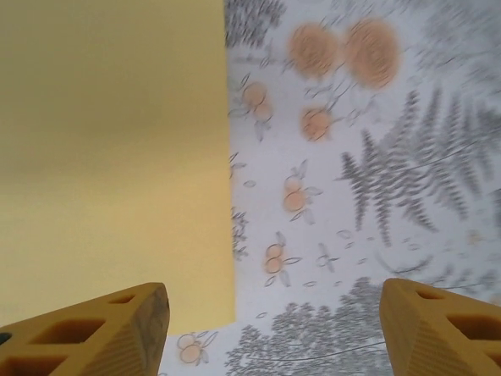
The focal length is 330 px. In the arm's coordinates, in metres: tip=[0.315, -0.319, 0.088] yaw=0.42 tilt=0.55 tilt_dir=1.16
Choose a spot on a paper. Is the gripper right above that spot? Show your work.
Paper: at (115, 168)
Going straight down, the gripper lands at: (208, 232)
Offset right in the picture ≈ -0.040 m
Offset up in the picture ≈ 0.034 m
Picture right, in the arm's axes = (cos(yaw), sin(yaw)) = (cos(0.42), sin(0.42)) = (0.913, 0.408)
Picture up, in the arm's axes = (-sin(yaw), cos(yaw)) = (-0.408, 0.913)
Move = offset right × picture right + offset up × picture up = -0.040 × (0.913, 0.408) + 0.034 × (-0.408, 0.913) = (-0.050, 0.015) m
Goal = tip + move = (0.315, -0.319) + (-0.050, 0.015) = (0.265, -0.304) m
Length of the move = √((-0.050)² + 0.015²) = 0.052 m
Lined up (within 0.02 m)? 0.052 ≥ 0.02, so no
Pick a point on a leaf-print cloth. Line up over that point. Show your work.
Leaf-print cloth: at (386, 87)
Going straight down, the gripper lands at: (208, 232)
Offset right in the picture ≈ 0.112 m
Offset up in the picture ≈ 0.076 m
Picture right, in the arm's axes = (cos(yaw), sin(yaw)) = (cos(0.42), sin(0.42)) = (0.913, 0.408)
Picture up, in the arm's axes = (-sin(yaw), cos(yaw)) = (-0.408, 0.913)
Move = offset right × picture right + offset up × picture up = 0.112 × (0.913, 0.408) + 0.076 × (-0.408, 0.913) = (0.071, 0.115) m
Goal = tip + move = (0.315, -0.319) + (0.071, 0.115) = (0.386, -0.204) m
Length of the move = √(0.071² + 0.115²) = 0.135 m
Already lined up (within 0.02 m)? 0.135 ≥ 0.02, so no
